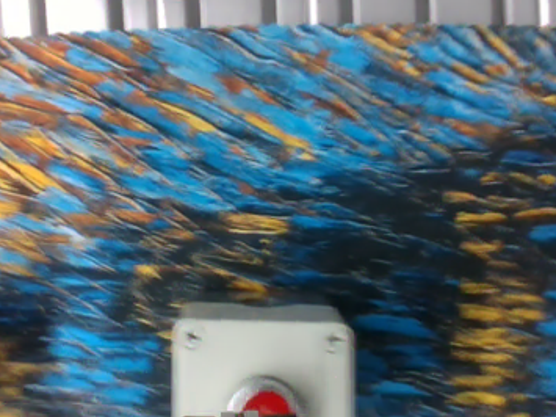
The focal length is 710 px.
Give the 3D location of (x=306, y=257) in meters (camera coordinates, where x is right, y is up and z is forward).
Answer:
(0.015, -0.026, 0.376)

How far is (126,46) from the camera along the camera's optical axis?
0.369 metres

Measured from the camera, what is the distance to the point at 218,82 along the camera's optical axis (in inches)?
14.62

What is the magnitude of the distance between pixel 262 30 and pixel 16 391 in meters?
0.231

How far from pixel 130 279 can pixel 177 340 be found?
0.090 metres

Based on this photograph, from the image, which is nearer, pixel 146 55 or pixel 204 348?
pixel 204 348

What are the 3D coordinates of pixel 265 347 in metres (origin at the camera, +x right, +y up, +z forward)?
(-0.005, -0.058, 0.294)

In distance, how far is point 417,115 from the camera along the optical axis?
375mm

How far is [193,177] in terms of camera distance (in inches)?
14.68

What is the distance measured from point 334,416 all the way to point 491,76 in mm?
196

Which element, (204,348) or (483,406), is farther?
(483,406)

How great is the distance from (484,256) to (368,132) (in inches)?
3.55

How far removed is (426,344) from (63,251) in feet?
0.656

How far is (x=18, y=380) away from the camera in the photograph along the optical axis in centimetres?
37.2

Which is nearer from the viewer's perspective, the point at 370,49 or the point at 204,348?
the point at 204,348

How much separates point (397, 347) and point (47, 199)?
0.202 m

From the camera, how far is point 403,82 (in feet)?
1.228

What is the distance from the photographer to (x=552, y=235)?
1.249 feet

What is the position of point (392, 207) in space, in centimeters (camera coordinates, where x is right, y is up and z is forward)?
(6.0, 0.0, 37.7)

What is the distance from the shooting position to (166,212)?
0.373m

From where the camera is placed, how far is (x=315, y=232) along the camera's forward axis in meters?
0.376
